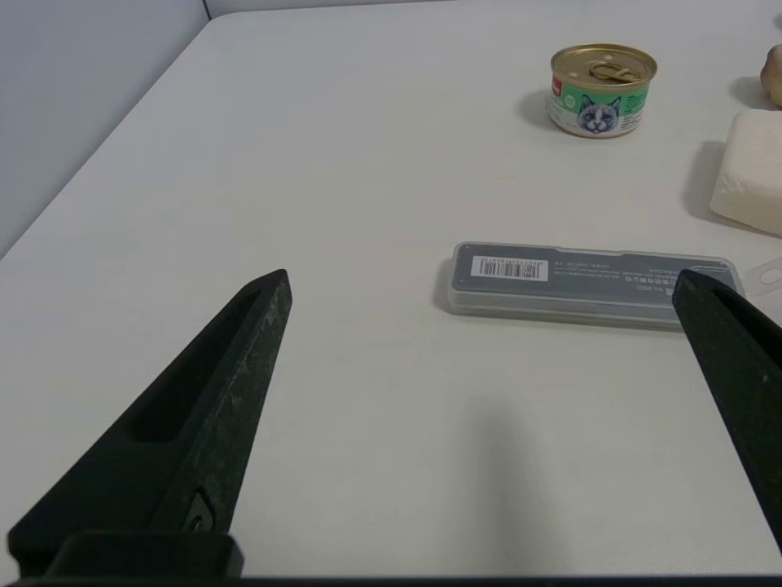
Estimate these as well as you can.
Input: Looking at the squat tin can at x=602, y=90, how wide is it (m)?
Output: 0.058 m
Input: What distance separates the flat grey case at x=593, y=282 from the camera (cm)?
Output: 22.4 cm
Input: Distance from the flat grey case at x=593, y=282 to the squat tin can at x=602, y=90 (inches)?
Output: 5.9 in
